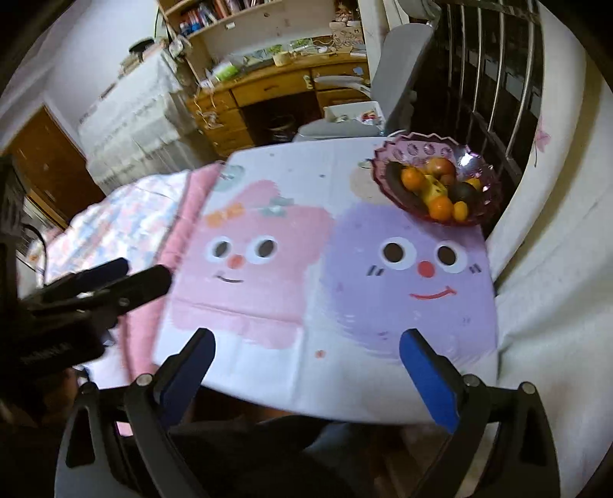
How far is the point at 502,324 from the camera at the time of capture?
271mm

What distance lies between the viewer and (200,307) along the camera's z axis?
0.44 meters

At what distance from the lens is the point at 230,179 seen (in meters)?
0.62

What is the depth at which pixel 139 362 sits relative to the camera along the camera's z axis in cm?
56.4

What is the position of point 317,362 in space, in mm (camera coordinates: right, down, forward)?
(15, 154, 344)

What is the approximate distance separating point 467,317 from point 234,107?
1562mm

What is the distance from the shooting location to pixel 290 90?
107.4 cm

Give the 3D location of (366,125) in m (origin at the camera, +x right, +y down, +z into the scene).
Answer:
(0.170, -0.403, 0.582)

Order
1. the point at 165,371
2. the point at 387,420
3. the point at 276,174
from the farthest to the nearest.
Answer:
the point at 276,174 > the point at 387,420 > the point at 165,371

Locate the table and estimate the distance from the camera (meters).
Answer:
(299, 161), 0.580 meters

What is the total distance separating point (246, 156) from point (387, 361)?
2.177ft

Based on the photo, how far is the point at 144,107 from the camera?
1119mm

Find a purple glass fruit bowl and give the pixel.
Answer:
(487, 184)

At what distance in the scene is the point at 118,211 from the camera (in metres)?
0.99

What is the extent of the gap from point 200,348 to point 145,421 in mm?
54

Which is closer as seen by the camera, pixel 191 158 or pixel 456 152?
pixel 456 152

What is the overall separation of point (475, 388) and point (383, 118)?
959mm

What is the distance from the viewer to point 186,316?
441 millimetres

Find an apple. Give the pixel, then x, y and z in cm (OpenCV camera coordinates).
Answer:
[441, 165], at (27.1, -20.1, 39.0)

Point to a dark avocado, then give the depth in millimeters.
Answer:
(463, 191), 341 millimeters

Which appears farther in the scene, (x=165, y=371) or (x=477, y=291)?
(x=477, y=291)

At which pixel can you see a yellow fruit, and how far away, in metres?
(432,190), 0.368 metres
